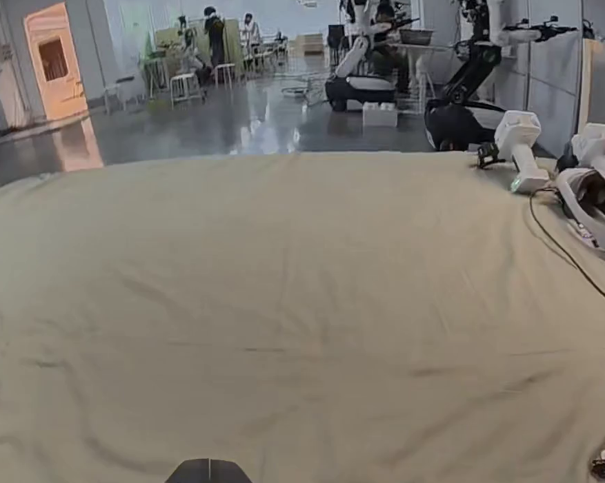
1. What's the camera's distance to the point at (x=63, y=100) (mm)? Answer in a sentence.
Relative to the camera, the point at (x=63, y=100) sits at a depth of 6191 mm.
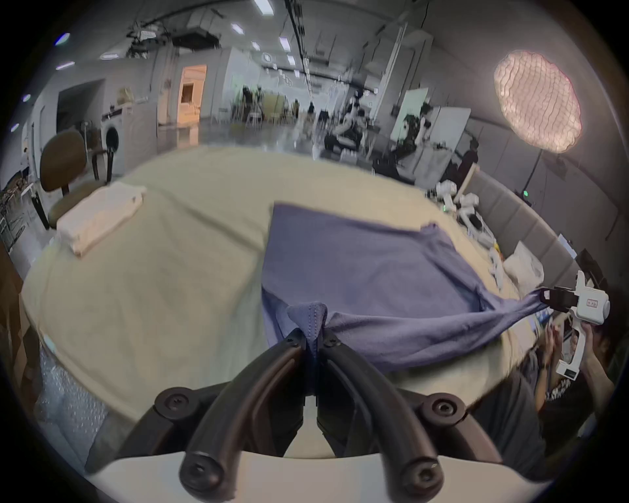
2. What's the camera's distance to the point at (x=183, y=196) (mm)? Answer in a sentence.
Relative to the camera, the point at (x=183, y=196) sits at a depth of 403 mm.
